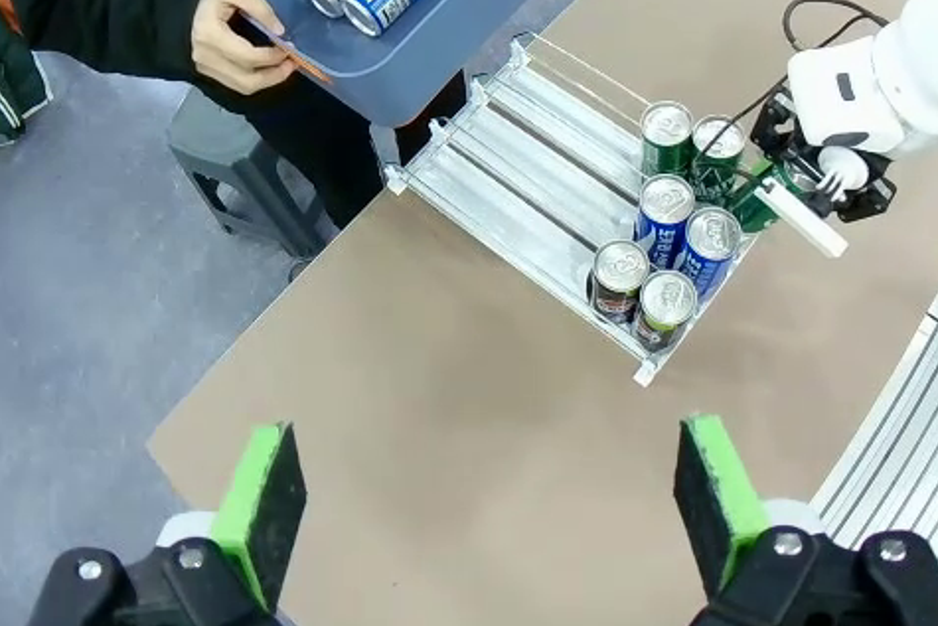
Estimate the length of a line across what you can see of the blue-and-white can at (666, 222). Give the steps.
True span: about 4.4 cm
Edges: (638, 215), (684, 227)
Span in the image = sqrt((684 - 638)^2 + (227 - 215)^2) = 48 px
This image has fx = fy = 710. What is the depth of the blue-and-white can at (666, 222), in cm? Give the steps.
Distance = focal length * true span / span in the image = 710 * 4.4 / 48 = 65.1 cm
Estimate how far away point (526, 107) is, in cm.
86.3
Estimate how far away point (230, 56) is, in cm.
58.5
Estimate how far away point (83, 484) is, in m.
1.573
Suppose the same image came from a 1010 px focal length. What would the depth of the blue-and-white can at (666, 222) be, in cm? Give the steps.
Distance = focal length * true span / span in the image = 1010 * 4.4 / 48 = 92.6 cm
